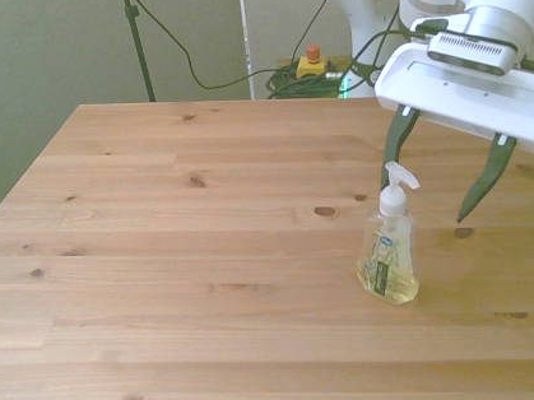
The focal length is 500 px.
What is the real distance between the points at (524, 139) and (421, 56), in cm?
14.6
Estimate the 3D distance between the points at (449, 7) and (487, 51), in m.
0.090
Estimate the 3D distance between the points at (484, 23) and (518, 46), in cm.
4.2
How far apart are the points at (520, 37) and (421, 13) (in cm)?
12.8
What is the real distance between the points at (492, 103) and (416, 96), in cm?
8.0
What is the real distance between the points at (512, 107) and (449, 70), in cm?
8.2
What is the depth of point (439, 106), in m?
0.540
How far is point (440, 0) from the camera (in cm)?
57.9
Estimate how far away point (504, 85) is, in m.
0.525
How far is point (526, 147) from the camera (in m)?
0.512
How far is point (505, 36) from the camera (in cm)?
52.4
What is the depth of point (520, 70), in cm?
52.4
